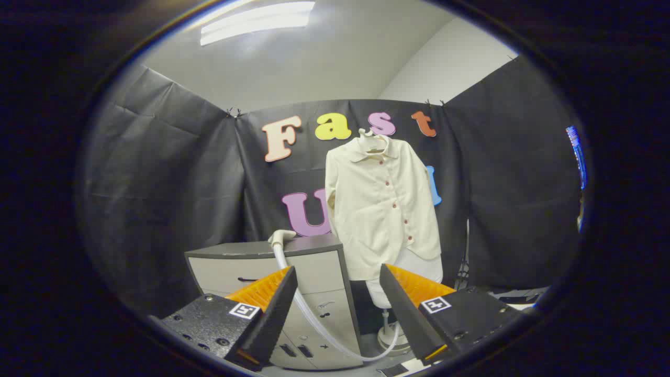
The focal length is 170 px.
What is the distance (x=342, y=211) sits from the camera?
2.199ft

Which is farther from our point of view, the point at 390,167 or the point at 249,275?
the point at 390,167

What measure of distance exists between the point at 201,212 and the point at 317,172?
712 mm

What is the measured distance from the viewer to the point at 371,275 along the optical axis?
0.577 metres

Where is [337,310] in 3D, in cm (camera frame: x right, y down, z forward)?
(-0.4, 44.3, 45.2)

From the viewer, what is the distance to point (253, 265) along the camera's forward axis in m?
0.425

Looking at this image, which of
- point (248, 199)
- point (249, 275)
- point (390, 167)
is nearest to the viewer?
point (249, 275)

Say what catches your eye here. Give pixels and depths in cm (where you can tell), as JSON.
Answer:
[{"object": "white room wall", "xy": [449, 65]}, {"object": "grey floor", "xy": [369, 343]}, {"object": "pale ceiling", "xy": [335, 57]}, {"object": "long lamp", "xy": [256, 21]}, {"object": "grey cabinet", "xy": [313, 292], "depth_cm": 43.9}]

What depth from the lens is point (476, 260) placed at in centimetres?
96.4

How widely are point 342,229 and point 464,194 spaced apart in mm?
1059

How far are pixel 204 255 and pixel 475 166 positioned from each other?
68.86 inches

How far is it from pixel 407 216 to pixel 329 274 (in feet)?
1.330

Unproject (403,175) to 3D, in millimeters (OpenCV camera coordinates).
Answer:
(280, -97, 702)

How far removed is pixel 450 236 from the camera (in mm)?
1021

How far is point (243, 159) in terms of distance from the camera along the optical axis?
923 mm

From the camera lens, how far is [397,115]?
121.3 centimetres

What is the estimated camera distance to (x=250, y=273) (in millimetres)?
422

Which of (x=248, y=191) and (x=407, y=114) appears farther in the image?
(x=407, y=114)
